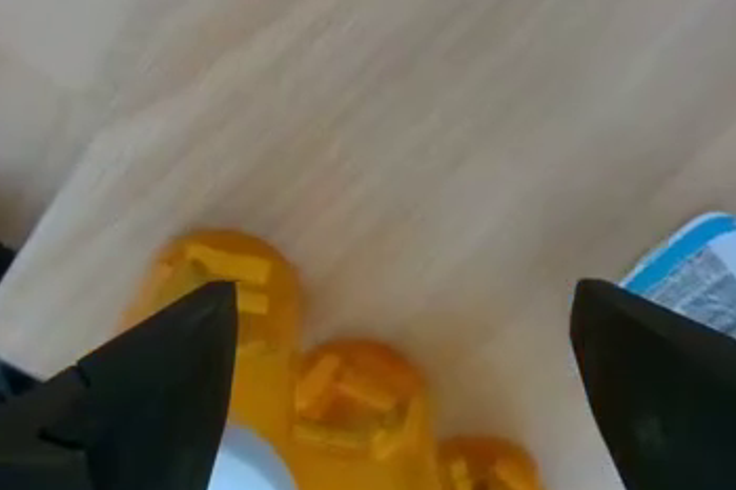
> Where's the orange bottle seen at 366,421 relative to you, gripper frame, all three ways? [metres]
Left by 0.004 m / down by 0.049 m / forward by 0.036 m.
